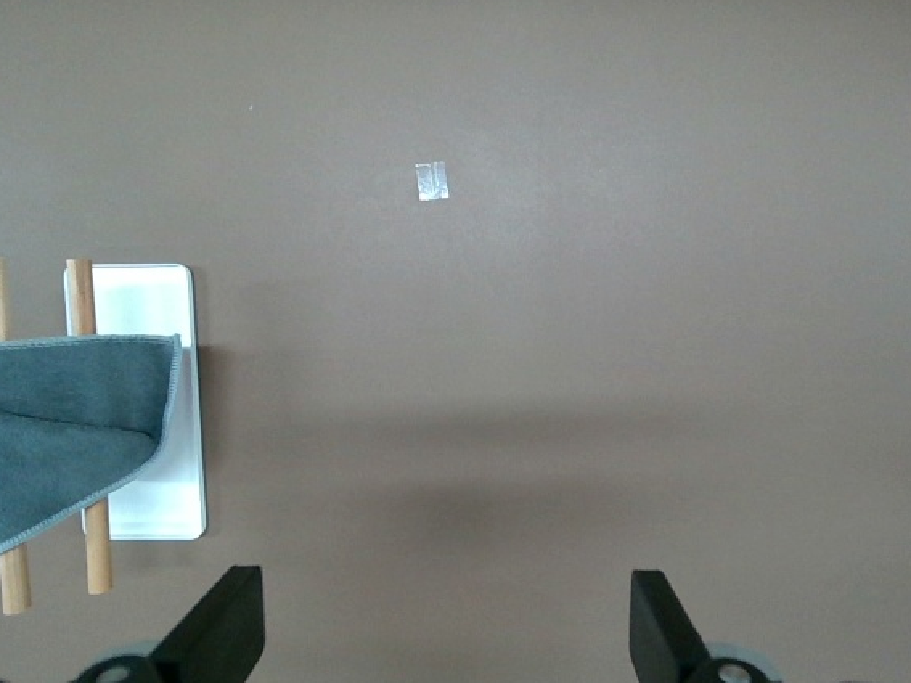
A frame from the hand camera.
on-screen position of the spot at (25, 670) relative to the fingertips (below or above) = below
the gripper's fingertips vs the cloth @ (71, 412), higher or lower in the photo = lower
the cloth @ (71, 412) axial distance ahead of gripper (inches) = 10.4
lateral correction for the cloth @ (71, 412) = left
